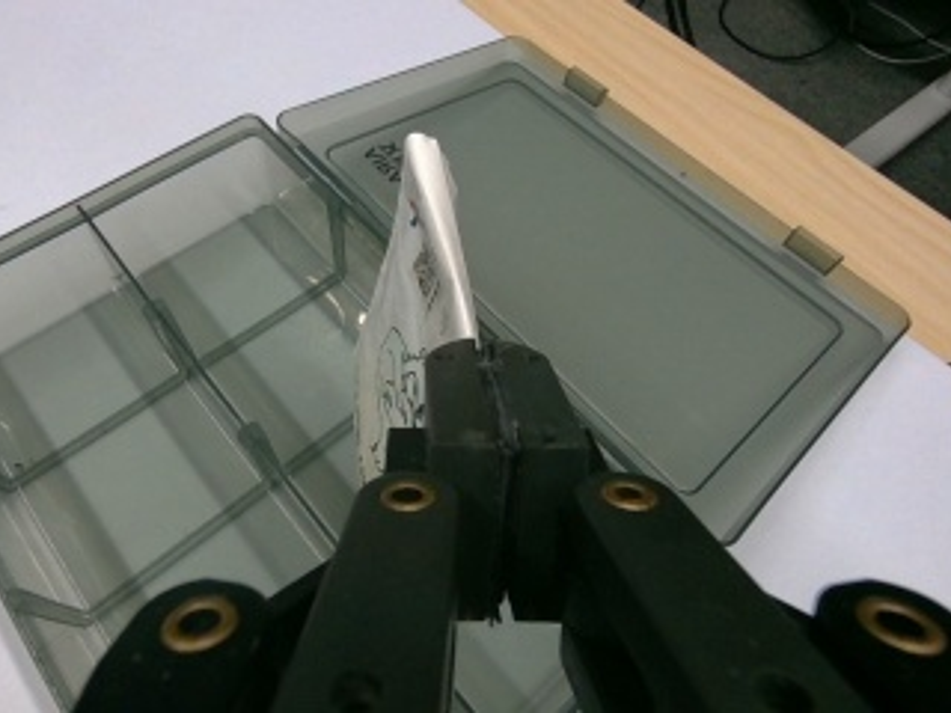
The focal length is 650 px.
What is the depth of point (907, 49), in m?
1.385
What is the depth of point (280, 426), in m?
0.206
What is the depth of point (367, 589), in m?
0.058
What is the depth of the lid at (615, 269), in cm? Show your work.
Real size ≈ 20.2 cm
Opposite edges: (383, 80), (816, 433)
Apparent size = √((816 - 383)² + (433 - 80)²) = 559 px
Distance from the camera = focal length · real size / apparent size = 650 · 20.2 / 559 = 23.5 cm
